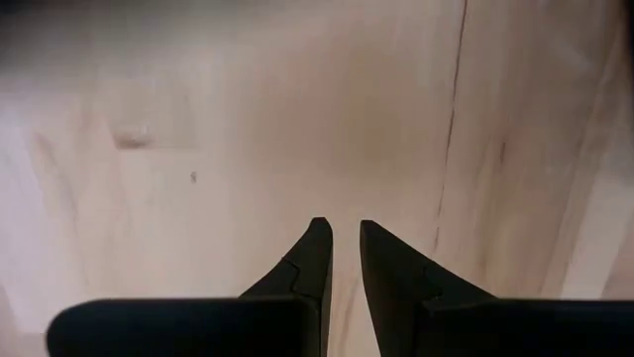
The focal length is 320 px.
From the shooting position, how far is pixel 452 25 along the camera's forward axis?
114 mm

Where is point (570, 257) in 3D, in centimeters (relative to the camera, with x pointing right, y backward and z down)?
(11.1, -14.0, 3.3)

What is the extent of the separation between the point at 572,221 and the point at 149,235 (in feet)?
0.631

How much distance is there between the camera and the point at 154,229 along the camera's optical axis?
0.155m

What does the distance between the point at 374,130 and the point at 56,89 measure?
0.445 feet

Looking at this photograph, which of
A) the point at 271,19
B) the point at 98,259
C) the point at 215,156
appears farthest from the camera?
the point at 98,259

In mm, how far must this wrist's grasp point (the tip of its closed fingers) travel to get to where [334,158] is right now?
38

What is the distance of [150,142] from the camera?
5.49 inches

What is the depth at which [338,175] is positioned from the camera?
13.7 cm

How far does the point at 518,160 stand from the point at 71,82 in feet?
0.615

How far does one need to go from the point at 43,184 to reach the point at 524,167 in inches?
8.54

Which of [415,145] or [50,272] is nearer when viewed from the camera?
[415,145]

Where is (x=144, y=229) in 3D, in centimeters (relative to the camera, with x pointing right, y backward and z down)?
(-8.6, -15.5, 2.3)

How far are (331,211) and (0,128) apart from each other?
155 mm

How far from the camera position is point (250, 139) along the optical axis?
13.5 centimetres

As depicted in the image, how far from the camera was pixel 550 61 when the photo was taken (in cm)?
11.5

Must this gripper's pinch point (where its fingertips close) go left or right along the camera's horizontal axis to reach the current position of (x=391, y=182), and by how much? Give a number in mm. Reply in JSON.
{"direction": "right", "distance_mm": 20}

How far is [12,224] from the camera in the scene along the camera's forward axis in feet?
0.533

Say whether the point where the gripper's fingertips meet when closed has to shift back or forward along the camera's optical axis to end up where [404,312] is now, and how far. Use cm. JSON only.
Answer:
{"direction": "back", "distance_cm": 4.3}

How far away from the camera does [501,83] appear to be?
0.119 metres

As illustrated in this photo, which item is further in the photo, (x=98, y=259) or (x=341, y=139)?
(x=98, y=259)

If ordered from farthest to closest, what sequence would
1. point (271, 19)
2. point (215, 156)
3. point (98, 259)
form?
point (98, 259)
point (215, 156)
point (271, 19)

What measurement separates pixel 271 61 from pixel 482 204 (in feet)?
0.344

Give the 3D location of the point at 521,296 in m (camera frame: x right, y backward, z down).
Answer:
(0.095, -0.149, 0.054)

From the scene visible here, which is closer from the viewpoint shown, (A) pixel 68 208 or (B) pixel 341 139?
(B) pixel 341 139

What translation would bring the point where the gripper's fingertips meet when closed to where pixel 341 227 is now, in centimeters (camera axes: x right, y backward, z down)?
(0.0, -3.6, 0.2)

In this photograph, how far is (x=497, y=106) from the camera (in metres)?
0.122
